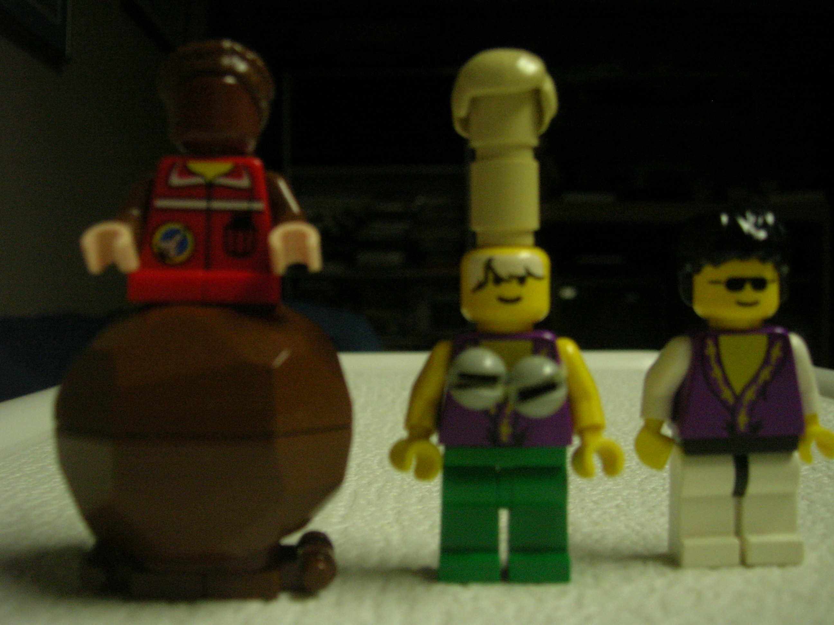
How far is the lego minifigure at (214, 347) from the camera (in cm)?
9.9
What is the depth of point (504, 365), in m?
0.092
